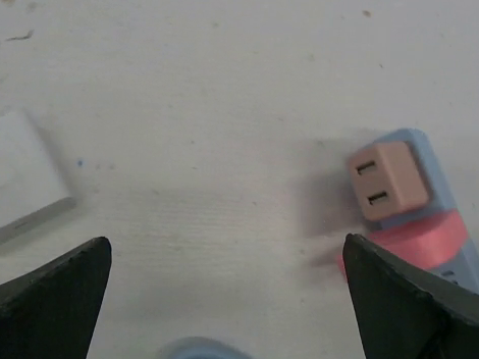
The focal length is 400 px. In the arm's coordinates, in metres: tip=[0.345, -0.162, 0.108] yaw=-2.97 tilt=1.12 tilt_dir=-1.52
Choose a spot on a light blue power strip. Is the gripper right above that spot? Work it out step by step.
Light blue power strip: at (464, 270)
Going straight down, the gripper lands at: (196, 259)
Gap right in the image ≈ 0.147 m
Gap up in the image ≈ -0.008 m
Image right, in the arm's axes = (cos(yaw), sin(yaw)) = (cos(-2.97), sin(-2.97)) = (-0.985, -0.171)
Image up, in the arm's axes = (-sin(yaw), cos(yaw)) = (0.171, -0.985)
Move = gap right × image right + gap up × image up = 0.147 × (-0.985, -0.171) + (-0.008) × (0.171, -0.985) = (-0.146, -0.017) m
Goal = tip + move = (0.345, -0.162) + (-0.146, -0.017) = (0.199, -0.179) m
Distance to move = √((-0.146)² + (-0.017)²) = 0.147 m
Lined up (within 0.02 m)? 0.147 ≥ 0.02, so no
